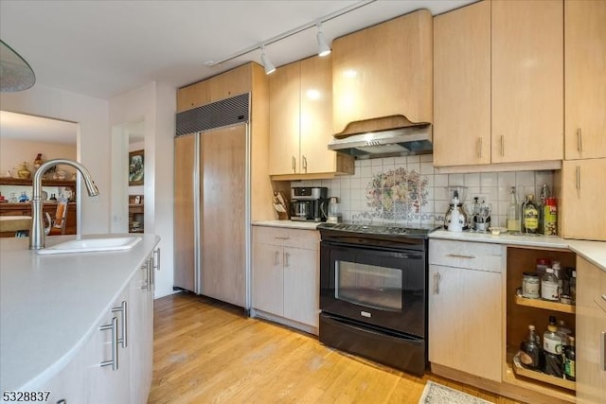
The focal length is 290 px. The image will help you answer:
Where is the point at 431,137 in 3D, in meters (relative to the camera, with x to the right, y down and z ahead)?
(0.91, -0.46, 2.09)

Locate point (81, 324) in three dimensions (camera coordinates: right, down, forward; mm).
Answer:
(-431, 240, 573)

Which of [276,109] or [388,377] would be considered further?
[276,109]

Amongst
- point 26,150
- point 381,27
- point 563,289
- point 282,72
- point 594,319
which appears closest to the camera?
point 594,319

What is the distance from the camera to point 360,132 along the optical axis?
235 centimetres

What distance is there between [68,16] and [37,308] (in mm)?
2485

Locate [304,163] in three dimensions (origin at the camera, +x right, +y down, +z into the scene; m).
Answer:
(0.01, -0.36, 2.73)

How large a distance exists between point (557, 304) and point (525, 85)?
1.30m

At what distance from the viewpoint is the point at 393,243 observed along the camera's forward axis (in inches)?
77.7

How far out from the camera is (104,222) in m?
3.97

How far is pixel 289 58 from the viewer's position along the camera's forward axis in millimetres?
2764

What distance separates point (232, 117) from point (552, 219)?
2729mm

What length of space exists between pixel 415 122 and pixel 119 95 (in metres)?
3.70

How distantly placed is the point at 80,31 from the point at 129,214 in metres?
2.76

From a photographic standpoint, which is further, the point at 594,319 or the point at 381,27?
the point at 381,27

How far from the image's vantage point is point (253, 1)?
1986 millimetres

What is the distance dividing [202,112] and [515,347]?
137 inches

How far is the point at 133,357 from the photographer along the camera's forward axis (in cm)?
122

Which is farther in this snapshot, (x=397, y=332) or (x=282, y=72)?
(x=282, y=72)

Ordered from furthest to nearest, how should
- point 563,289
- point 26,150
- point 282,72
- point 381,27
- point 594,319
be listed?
point 26,150
point 282,72
point 381,27
point 563,289
point 594,319

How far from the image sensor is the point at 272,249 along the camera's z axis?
8.83ft

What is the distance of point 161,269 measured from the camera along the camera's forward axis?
3.40m

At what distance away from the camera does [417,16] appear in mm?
2031
